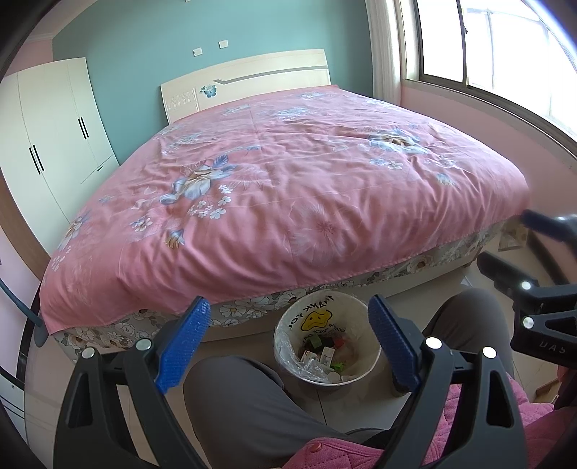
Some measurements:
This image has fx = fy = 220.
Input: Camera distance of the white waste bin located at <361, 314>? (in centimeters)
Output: Roughly 51.8 cm.
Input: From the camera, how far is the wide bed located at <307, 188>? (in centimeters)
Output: Roughly 42.5 cm.
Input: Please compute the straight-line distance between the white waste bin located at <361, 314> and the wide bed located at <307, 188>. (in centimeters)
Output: Roughly 33.8 cm.
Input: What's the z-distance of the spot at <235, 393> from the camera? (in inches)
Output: Roughly 9.7 in.
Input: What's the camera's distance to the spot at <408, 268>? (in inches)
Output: Roughly 21.2 in.
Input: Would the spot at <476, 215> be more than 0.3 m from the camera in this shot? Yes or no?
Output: Yes.
